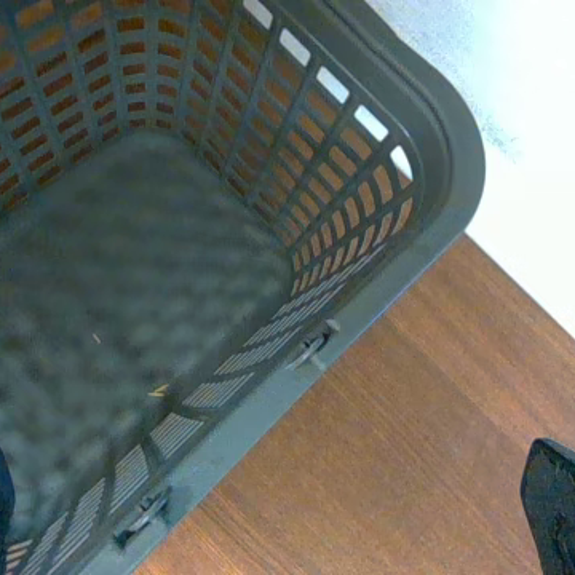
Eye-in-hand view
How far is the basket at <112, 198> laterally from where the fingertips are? Approximately 152 millimeters left.
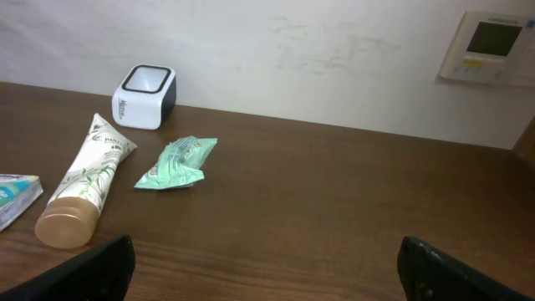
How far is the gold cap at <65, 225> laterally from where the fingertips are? Approximately 198 millimeters left.
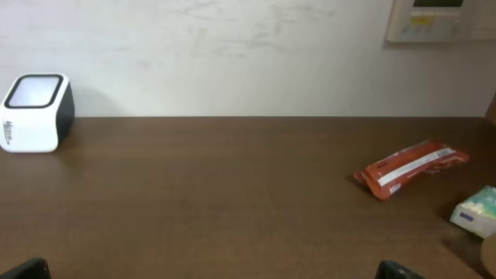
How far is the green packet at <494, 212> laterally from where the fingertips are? Approximately 293 millimeters right.
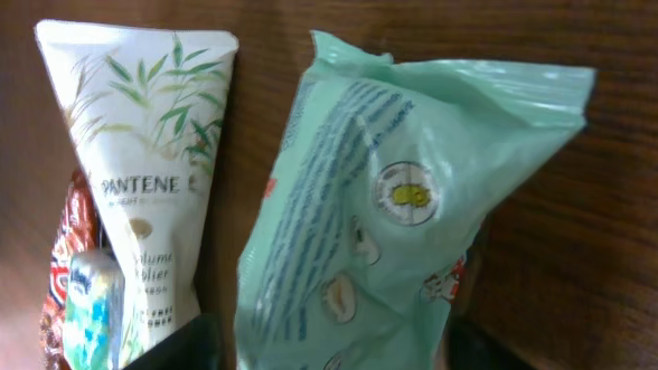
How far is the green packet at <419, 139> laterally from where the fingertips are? Approximately 17 millimeters right.
